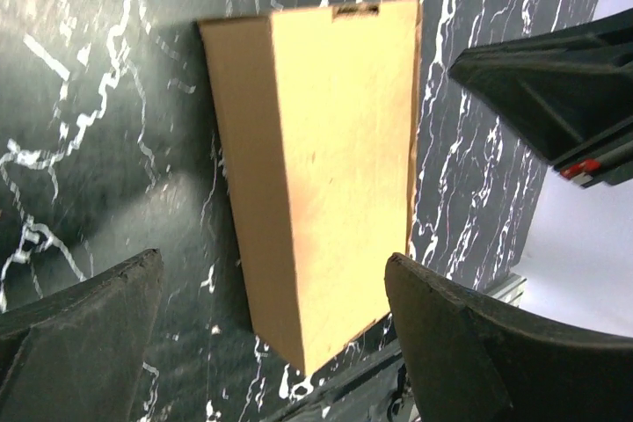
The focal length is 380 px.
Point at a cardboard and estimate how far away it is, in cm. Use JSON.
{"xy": [312, 68], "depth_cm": 14.8}
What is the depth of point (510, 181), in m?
0.489
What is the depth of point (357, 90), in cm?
16.9
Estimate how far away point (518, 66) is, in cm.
19.9
